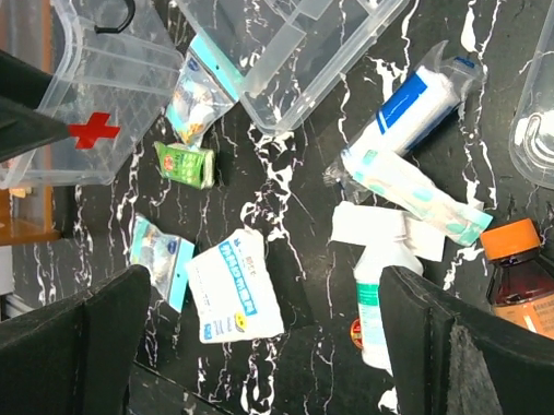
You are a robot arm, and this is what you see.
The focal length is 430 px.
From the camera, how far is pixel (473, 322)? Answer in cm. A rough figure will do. 9
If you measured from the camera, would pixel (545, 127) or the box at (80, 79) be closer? pixel (545, 127)
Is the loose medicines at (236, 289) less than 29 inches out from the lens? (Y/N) Y.
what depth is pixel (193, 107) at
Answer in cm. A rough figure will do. 42
